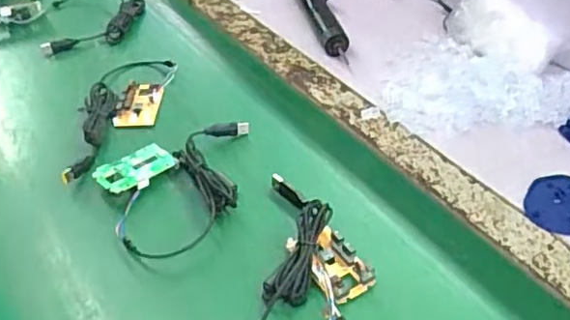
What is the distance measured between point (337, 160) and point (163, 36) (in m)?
0.358

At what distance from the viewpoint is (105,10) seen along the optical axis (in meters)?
0.925

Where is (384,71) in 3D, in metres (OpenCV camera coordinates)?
(0.126, -0.112, 0.764)

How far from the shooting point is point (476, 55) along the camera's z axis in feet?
2.631

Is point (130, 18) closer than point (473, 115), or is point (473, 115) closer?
point (473, 115)

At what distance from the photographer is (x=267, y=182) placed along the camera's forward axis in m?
0.624

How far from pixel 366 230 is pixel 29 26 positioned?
2.097 feet

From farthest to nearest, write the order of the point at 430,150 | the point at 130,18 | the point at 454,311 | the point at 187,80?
the point at 130,18 > the point at 187,80 > the point at 430,150 > the point at 454,311

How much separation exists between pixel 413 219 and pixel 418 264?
53mm

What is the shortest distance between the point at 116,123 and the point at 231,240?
0.762 ft

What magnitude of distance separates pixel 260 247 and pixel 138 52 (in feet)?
1.317

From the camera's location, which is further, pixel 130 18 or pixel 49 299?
pixel 130 18

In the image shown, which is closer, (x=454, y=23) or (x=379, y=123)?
(x=379, y=123)

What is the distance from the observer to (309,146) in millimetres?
666

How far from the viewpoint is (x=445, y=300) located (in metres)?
0.505

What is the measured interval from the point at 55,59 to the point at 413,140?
0.510m

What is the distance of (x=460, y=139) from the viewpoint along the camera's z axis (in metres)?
0.674

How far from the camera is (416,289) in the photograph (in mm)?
516

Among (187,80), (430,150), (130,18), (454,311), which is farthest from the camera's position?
(130,18)

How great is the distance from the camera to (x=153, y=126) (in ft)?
2.329

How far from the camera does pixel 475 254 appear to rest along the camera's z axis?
54.1 cm

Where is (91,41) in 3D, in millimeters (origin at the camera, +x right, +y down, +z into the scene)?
(-270, -166, 863)

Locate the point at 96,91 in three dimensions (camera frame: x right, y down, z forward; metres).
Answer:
(-0.229, -0.083, 0.749)
